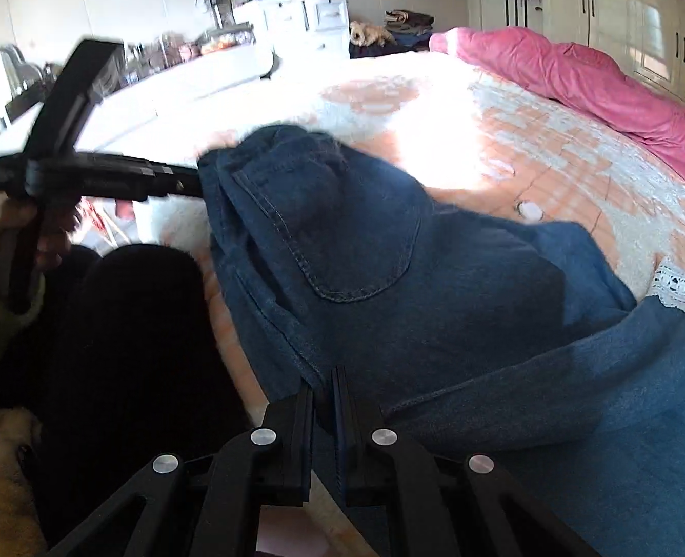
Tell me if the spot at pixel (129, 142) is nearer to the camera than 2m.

yes

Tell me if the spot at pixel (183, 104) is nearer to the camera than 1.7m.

yes

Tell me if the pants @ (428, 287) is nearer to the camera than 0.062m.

no

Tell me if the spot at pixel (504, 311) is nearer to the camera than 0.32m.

yes

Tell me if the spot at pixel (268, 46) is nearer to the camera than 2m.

yes

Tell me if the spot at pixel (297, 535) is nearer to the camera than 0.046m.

no

